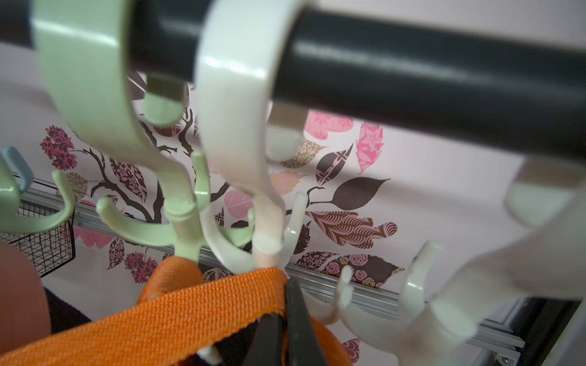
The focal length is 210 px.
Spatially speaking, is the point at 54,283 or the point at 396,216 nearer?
the point at 396,216

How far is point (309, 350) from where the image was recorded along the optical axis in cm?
6.1

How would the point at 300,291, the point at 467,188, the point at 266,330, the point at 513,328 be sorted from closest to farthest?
the point at 266,330 < the point at 300,291 < the point at 467,188 < the point at 513,328

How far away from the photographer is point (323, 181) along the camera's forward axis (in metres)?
0.356

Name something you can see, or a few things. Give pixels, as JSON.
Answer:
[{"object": "white hook", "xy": [268, 222]}]

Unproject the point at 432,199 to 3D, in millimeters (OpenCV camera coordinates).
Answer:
(241, 35, 336)

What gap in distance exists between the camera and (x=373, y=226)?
0.362 meters

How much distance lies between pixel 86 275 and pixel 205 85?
702 mm

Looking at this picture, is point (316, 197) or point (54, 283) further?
point (54, 283)

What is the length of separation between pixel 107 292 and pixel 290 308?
651mm

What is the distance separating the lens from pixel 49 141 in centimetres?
43.3

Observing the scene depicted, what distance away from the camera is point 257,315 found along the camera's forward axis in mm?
79

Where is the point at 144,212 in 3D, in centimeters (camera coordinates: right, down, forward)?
(-29.8, 7.2, 43.2)

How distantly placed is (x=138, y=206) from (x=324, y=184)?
0.389 meters

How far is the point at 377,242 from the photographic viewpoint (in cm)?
36.8

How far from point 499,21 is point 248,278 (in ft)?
1.351

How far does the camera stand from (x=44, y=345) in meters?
0.074

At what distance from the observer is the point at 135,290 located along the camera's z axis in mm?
486
